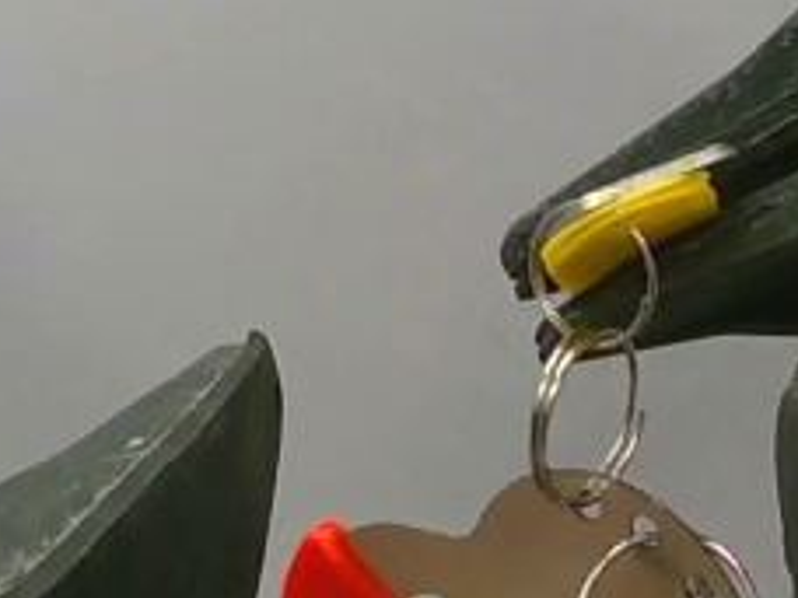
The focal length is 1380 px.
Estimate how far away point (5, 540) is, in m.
0.09
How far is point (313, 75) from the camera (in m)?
0.69
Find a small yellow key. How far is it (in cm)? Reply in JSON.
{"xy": [621, 218], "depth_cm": 17.0}
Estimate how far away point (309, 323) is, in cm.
74.2
